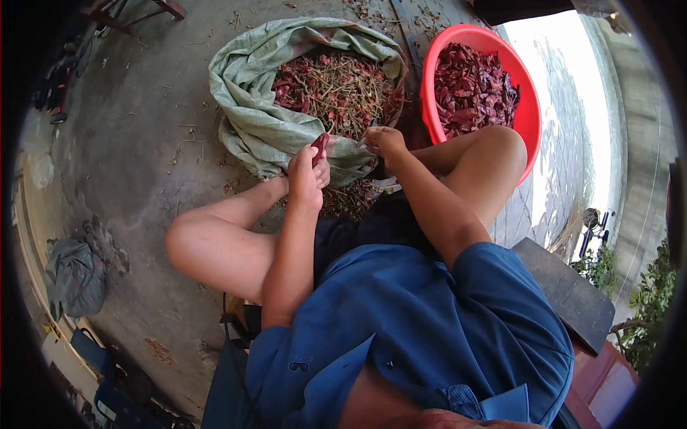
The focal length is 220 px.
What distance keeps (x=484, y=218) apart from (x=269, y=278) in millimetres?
438

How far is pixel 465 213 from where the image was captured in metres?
0.338

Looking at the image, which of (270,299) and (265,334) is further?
(270,299)

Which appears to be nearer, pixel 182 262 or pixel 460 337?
pixel 460 337

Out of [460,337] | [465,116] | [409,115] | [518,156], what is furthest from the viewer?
[409,115]

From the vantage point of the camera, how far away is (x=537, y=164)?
1.060m

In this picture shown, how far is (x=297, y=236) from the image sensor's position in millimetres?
362

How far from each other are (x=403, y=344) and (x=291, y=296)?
228 mm

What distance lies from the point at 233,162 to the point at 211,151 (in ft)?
0.352

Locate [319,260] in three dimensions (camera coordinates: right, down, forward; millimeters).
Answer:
(-58, 95, 428)

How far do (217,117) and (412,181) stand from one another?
0.703m

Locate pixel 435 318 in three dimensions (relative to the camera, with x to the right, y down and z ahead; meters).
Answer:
(0.097, 0.119, 0.211)

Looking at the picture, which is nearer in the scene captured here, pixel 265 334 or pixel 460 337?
pixel 460 337

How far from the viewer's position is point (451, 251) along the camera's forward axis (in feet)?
1.090

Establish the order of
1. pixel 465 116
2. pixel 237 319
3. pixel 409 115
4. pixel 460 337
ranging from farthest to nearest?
1. pixel 409 115
2. pixel 465 116
3. pixel 237 319
4. pixel 460 337

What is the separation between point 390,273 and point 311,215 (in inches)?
6.47

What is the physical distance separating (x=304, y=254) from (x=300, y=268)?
0.090 feet

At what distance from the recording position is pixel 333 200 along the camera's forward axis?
0.786 m

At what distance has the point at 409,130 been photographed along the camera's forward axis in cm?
77.1

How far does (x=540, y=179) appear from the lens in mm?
1119

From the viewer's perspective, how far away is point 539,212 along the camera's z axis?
3.983 ft

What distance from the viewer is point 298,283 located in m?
0.367

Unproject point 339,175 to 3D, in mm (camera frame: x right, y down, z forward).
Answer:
(-28, -109, 640)
